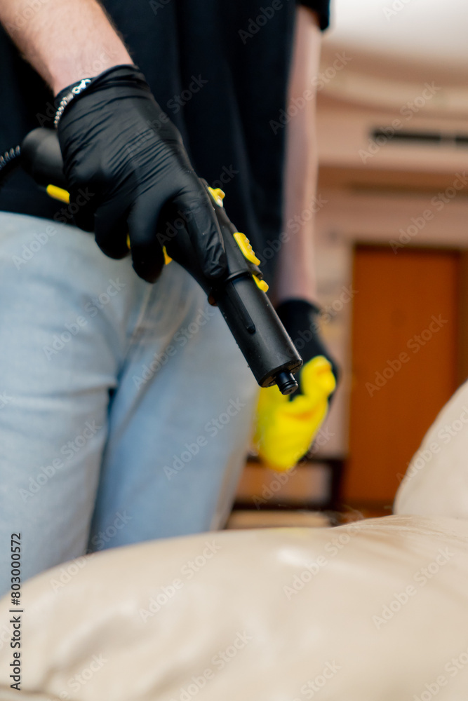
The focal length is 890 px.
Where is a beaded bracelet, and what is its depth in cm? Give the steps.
Location: (69, 97)
Endpoints: (53, 125), (84, 78)
Apparent size = √((84 - 53)² + (125 - 78)²) = 56 px
Real size ≈ 4.5 cm
Depth = focal length · real size / apparent size = 890 · 4.5 / 56 = 71.5 cm
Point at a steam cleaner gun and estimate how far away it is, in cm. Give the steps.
Location: (226, 291)
Endpoints: (30, 132), (302, 361)
Apparent size = √((302 - 30)² + (361 - 132)²) = 356 px
Real size ≈ 27.5 cm
Depth = focal length · real size / apparent size = 890 · 27.5 / 356 = 68.8 cm
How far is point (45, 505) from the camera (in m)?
0.742
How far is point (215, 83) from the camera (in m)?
0.910
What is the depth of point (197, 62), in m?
0.901
